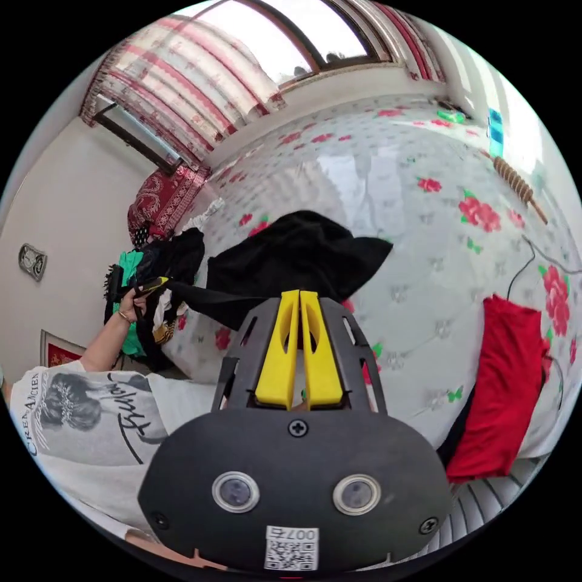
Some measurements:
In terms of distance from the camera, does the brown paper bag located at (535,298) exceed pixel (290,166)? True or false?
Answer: I can't answer that: there isn't a brown paper bag in the photo.
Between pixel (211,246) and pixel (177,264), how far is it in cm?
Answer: 23.0 cm.
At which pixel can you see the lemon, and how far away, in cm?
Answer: I don't see a lemon.
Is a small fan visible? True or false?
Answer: False.
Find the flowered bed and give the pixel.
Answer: (424,255)
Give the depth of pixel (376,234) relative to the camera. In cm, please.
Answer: 43.7 cm.
